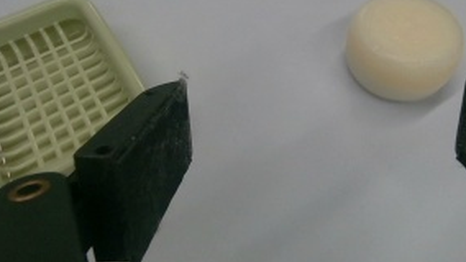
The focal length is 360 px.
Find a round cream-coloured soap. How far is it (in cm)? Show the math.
Pixel: (404, 46)
Edge pixels: (348, 38), (460, 56)
Size in pixels = √((460 − 348)² + (56 − 38)²) = 113 px
True size ≈ 6.2 cm
Distance = focal length × true size / size in pixels = 360 × 6.2 / 113 = 19.8 cm
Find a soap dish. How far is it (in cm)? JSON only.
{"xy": [40, 79], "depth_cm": 20.1}
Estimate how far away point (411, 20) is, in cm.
20.4
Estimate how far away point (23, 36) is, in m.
0.21
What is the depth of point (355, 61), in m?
0.21
